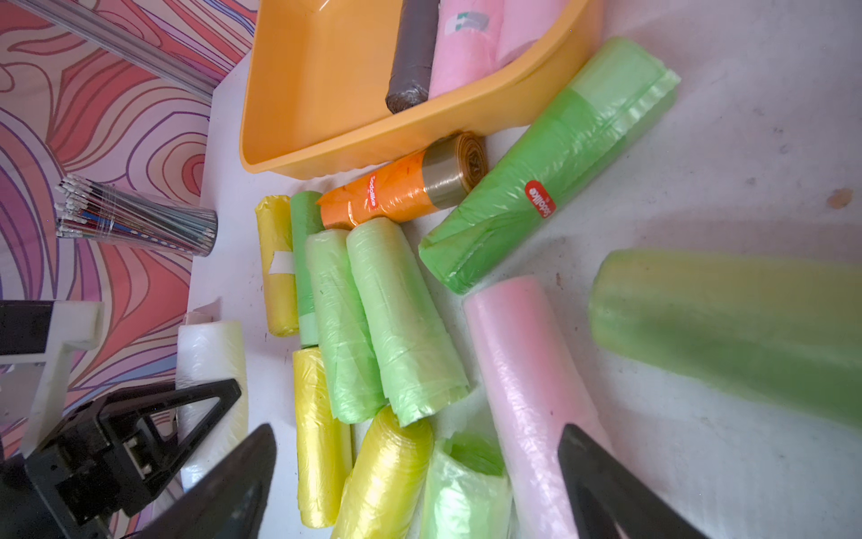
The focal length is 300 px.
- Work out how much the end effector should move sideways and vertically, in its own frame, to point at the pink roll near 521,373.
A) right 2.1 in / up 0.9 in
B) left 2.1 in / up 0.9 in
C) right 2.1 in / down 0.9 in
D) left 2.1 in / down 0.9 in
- C
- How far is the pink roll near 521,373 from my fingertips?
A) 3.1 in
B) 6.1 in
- A
